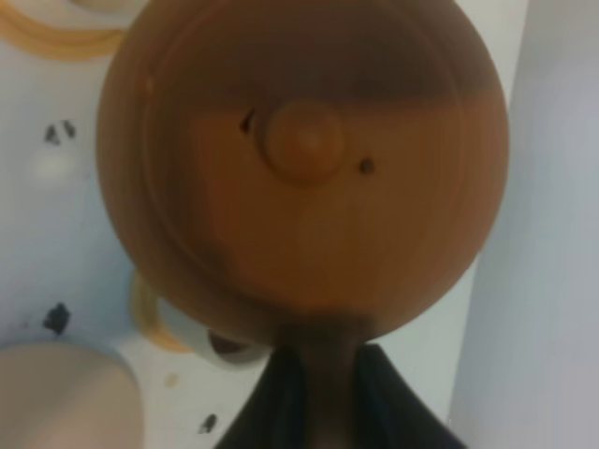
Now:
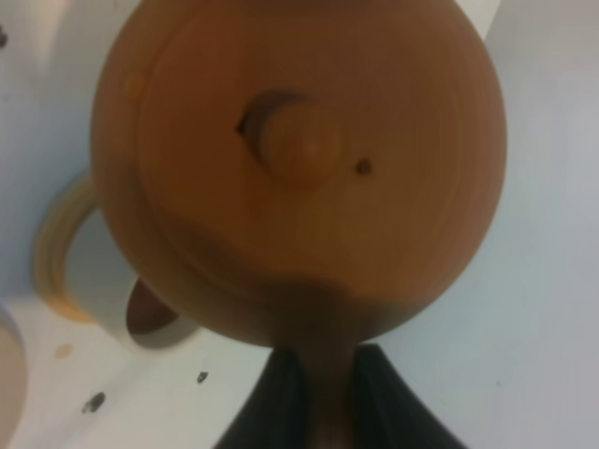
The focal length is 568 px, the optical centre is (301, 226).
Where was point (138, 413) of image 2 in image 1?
hidden
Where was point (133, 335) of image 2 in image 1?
[220, 354]
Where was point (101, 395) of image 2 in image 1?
[213, 416]
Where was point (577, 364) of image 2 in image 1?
out of view
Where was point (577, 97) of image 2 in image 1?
out of view
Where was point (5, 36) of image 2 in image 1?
[73, 128]
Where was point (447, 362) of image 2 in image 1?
[555, 347]
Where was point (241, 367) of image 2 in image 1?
hidden
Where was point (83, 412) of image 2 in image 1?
[200, 433]
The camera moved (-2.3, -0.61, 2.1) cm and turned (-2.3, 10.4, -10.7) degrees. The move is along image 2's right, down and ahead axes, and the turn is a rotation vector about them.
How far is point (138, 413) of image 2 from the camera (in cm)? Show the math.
Same point in image 1: hidden, so can't triangulate
Depth by eye ≈ 28.7 cm
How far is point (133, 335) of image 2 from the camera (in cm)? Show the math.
Same point in image 1: (220, 354)
Lens distortion: small
With the camera's turn undone = (220, 354) rotated by (2.3, -10.4, 10.7) degrees = (91, 308)
Disparity in x = 91 - 133 = -42 px
Pixels from centre = 91 - 301 = -210 px
Depth = (focal length × move right - pixels from centre × move ahead) / disparity = (568 × (-2.3) - (-210) × 2.1) / (-42) = (-1306.4 - (-441)) / (-42) = -865.4 / (-42) = 20.6 cm
